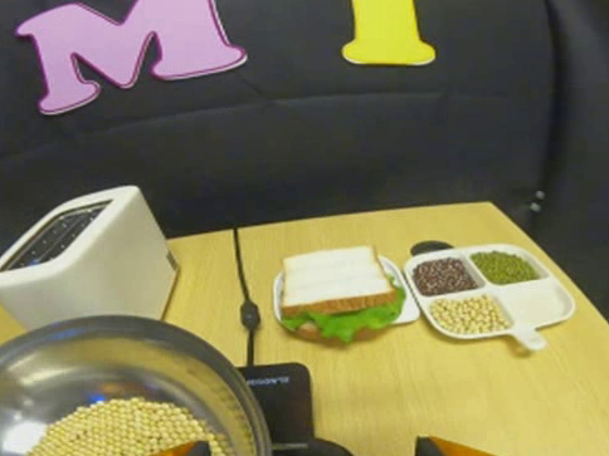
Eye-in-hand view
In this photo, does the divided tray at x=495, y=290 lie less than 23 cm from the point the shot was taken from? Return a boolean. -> False
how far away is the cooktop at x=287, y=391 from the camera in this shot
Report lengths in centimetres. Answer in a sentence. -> The range from the camera to the cooktop at x=287, y=391 is 23.5 cm.
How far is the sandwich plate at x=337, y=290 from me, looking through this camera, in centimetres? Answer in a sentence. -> The sandwich plate at x=337, y=290 has a depth from the camera of 32.0 cm.
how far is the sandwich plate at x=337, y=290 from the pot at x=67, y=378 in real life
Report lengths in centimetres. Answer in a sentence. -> The estimated distance from the sandwich plate at x=337, y=290 to the pot at x=67, y=378 is 22.9 cm.
